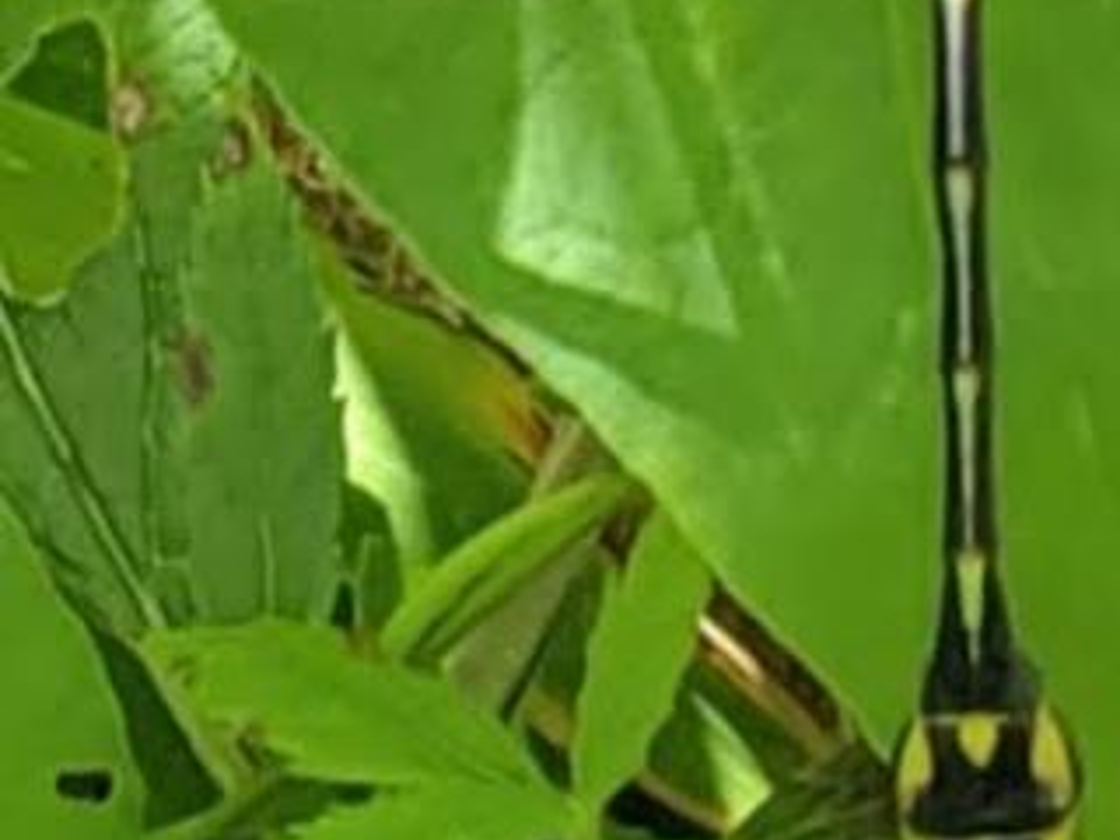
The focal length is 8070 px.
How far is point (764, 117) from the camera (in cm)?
23.3
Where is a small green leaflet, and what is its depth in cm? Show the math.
Location: (337, 708)
Opposite edges: (148, 645), (533, 771)
Apparent size = sqrt((533 - 148)^2 + (771 - 645)^2) = 405 px
Physical size: about 1.2 cm
Depth = focal length * physical size / apparent size = 8070 * 1.2 / 405 = 23.9 cm
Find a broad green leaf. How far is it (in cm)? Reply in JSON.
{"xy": [799, 33], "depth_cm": 23.5}
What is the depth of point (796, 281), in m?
0.232
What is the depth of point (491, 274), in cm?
22.8
